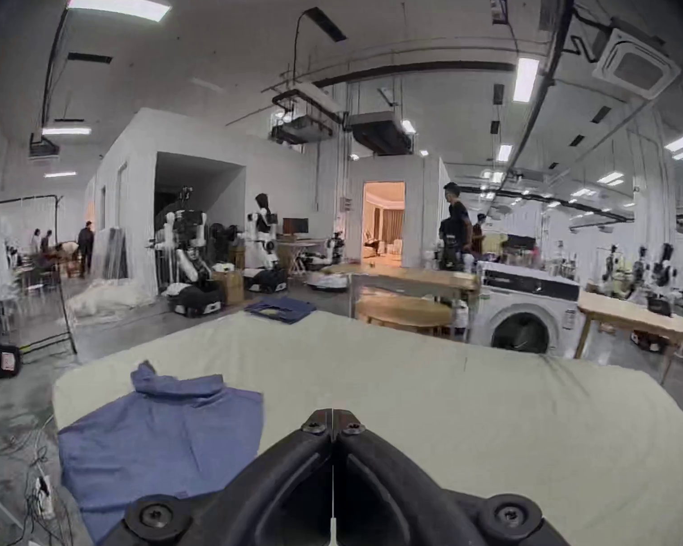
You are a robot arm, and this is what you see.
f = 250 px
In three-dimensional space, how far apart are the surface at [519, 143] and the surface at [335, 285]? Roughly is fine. It comes to 582 cm.
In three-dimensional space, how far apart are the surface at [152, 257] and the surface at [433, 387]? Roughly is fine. It comes to 419 cm.
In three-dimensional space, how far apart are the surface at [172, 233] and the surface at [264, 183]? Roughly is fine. It comes to 304 cm.
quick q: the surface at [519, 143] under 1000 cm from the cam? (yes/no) Yes.
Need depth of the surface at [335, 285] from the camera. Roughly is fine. The camera is 400 cm from the surface at [335, 285].
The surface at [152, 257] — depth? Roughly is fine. Around 327 cm.
